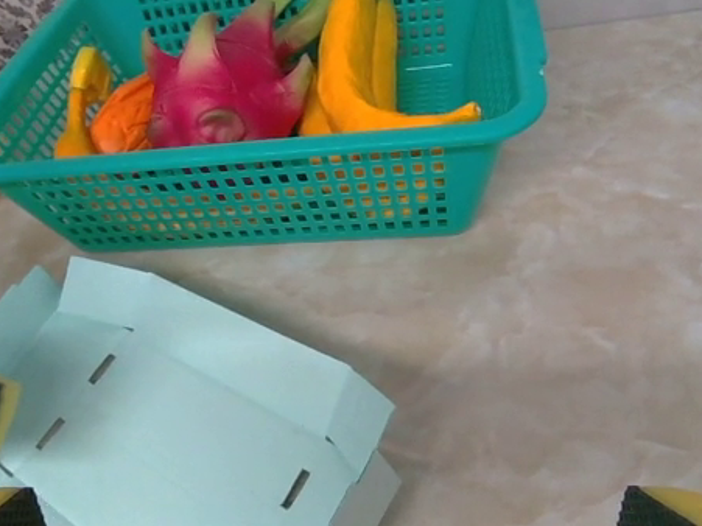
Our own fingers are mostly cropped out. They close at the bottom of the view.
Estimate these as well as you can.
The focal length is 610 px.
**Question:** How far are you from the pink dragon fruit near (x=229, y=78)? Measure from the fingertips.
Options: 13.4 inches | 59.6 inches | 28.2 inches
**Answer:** 13.4 inches

